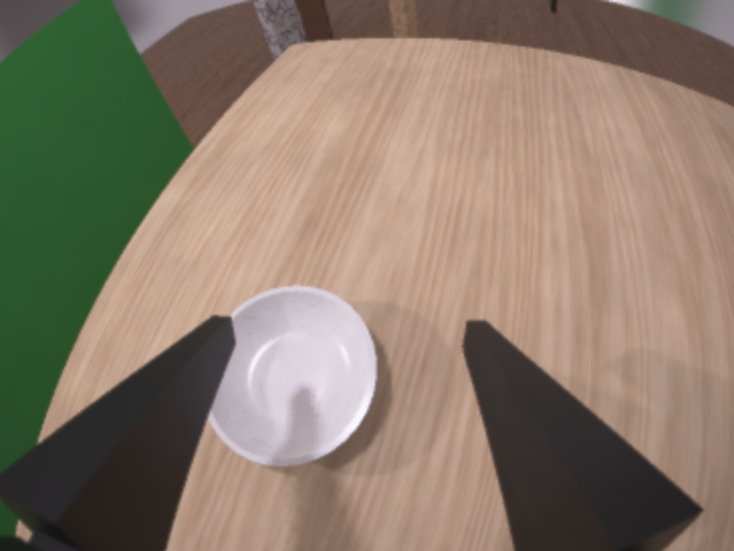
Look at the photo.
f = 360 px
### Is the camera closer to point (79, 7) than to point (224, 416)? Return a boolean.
False

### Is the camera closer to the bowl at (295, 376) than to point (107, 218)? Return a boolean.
True

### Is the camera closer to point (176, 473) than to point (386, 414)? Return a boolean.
True

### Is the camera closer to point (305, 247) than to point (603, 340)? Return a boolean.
False

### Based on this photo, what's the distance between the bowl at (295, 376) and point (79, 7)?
64.0 centimeters.

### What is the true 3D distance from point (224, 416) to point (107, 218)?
54.4 centimeters.

